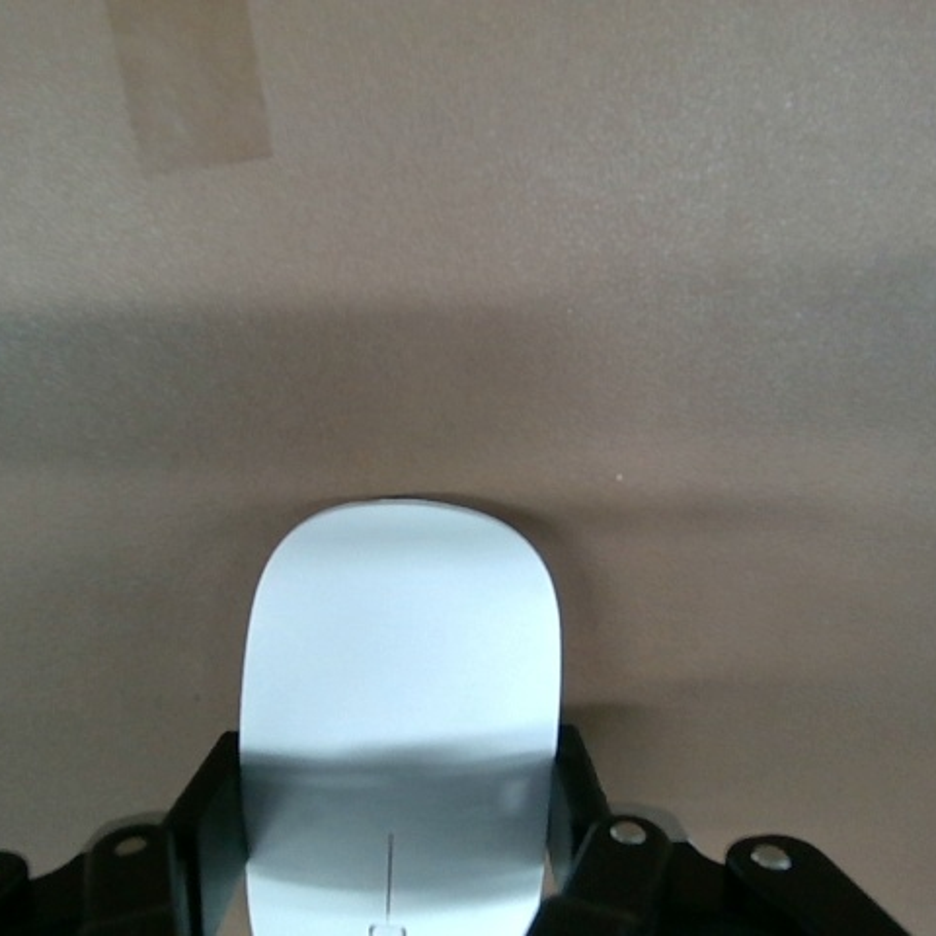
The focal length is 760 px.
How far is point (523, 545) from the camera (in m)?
0.139
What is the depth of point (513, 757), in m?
0.141
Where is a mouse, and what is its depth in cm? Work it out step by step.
Pixel: (400, 691)
Endpoints: (240, 717), (558, 717)
Size in the image = 558 - 240 = 318 px
Physical size ≈ 5.9 cm
Distance = focal length × physical size / size in the image = 760 × 5.9 / 318 = 14.1 cm
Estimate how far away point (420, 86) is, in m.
0.128
